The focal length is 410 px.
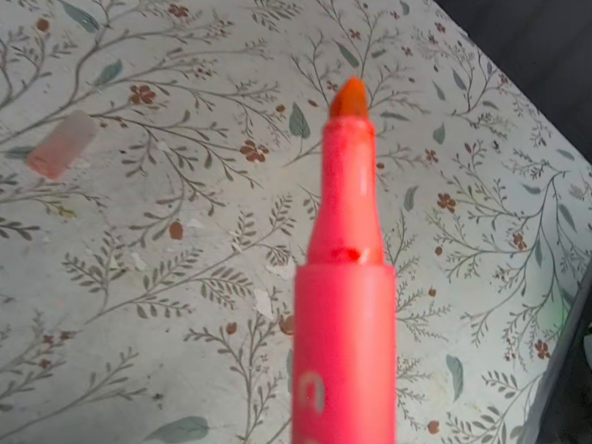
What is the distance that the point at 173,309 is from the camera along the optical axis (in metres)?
0.214

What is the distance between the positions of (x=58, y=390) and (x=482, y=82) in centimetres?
47.0

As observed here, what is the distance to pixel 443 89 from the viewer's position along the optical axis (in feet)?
1.374

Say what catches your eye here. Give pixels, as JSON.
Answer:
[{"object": "pink pen", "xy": [343, 366]}]

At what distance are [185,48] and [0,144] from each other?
0.135 metres

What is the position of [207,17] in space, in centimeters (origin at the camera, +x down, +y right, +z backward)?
(-14.7, -6.6, -33.7)

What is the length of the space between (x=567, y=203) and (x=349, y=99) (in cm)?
43.1

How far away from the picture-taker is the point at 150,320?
0.680 feet

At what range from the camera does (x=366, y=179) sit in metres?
0.060

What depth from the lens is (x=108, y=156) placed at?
0.805 feet

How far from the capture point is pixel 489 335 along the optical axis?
277 mm

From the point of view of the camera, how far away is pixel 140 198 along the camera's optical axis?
23.9 centimetres

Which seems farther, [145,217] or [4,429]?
[145,217]

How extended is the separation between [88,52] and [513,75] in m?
0.506

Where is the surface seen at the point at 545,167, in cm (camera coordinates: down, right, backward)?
(-5.5, 26.9, -42.0)

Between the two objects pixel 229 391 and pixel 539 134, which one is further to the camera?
pixel 539 134

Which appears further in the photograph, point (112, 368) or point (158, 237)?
point (158, 237)

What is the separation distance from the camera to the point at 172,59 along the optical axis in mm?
301
